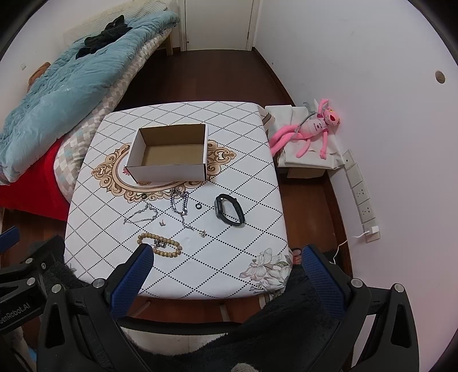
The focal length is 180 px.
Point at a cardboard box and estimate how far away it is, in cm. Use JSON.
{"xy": [171, 152], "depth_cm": 43.6}
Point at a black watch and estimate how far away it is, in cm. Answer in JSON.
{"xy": [218, 202], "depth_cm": 36.2}
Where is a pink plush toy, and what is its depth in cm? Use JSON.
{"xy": [312, 127], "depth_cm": 78.1}
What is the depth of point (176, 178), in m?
0.393
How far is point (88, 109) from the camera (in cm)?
45.5
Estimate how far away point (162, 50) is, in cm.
160.1
